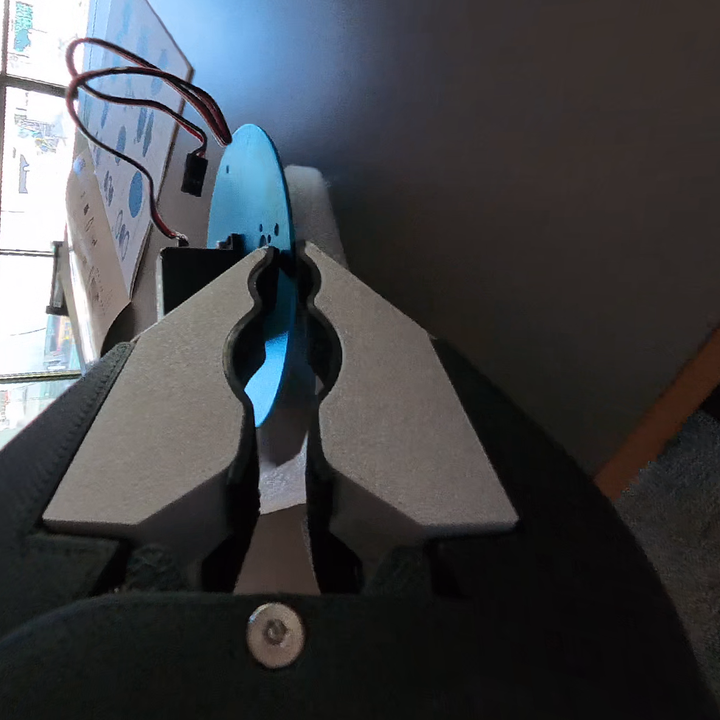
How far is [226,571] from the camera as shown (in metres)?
0.198

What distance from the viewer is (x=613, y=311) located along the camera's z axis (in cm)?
11.3

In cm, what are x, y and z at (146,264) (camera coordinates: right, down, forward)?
(-17.2, -7.8, 36.4)

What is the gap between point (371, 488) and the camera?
0.072 m

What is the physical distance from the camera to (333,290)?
0.110m

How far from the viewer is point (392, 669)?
2.10 inches

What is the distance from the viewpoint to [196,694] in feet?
0.161

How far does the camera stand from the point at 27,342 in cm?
378.1

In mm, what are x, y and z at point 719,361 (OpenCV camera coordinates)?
(67, -1, 106)

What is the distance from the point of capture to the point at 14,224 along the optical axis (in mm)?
3129

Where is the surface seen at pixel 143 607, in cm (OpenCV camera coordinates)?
(-2.4, 2.6, 5.4)

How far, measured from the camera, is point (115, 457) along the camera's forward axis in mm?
71
